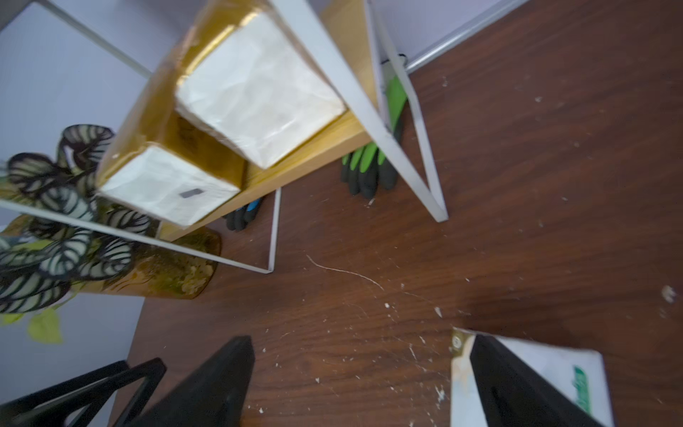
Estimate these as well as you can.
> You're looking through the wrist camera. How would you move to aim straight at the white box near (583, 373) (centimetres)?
14.0 centimetres right and 5.8 centimetres down should do it.
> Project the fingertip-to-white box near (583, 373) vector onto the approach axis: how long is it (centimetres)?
The white box near (583, 373) is 2.8 centimetres ahead.
